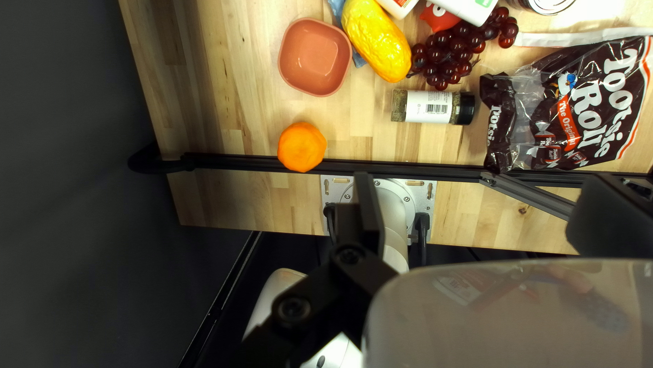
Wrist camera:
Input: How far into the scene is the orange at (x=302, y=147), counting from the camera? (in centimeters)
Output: 52.0
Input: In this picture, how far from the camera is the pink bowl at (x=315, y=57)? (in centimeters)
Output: 49.6
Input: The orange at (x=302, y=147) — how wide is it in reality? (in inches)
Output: 2.7
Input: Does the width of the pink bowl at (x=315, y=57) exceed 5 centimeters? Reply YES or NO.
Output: YES
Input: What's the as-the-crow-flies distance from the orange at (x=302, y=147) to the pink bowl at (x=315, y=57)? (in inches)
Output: 4.9
